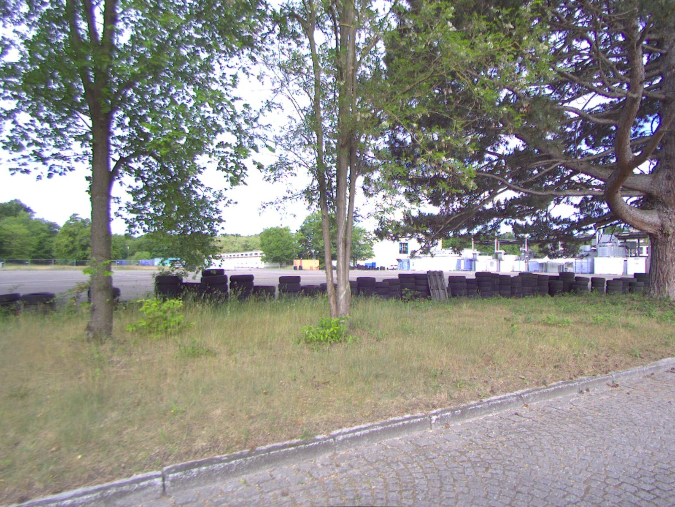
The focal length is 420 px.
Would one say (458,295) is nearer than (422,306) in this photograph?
No

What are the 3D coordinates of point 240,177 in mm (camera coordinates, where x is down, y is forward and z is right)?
(-977, 5647, -1287)

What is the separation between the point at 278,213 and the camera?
846 centimetres

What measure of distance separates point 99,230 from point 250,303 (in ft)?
13.7

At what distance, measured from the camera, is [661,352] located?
21.2 feet

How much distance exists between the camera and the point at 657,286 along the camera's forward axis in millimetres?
12083

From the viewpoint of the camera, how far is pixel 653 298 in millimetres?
11851

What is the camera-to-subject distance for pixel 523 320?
805cm

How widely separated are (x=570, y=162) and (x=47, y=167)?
1445 cm

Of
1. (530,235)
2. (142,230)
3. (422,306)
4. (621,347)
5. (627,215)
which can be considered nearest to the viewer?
(621,347)

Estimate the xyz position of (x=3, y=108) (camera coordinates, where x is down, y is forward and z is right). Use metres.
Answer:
(-1.77, 5.56, -4.23)

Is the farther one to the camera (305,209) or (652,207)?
(652,207)

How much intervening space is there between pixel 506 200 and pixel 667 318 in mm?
8011

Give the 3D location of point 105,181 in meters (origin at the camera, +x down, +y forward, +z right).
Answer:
(-1.02, 6.38, -3.42)

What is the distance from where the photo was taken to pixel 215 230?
10873 millimetres

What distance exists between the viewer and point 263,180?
7905 millimetres

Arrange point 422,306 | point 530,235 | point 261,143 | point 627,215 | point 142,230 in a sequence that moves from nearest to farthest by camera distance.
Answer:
1. point 261,143
2. point 142,230
3. point 422,306
4. point 627,215
5. point 530,235

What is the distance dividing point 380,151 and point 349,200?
1.62 metres

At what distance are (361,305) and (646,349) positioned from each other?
20.8ft

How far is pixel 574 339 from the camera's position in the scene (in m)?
6.40

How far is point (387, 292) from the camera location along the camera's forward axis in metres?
14.1

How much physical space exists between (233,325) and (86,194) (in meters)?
3.19
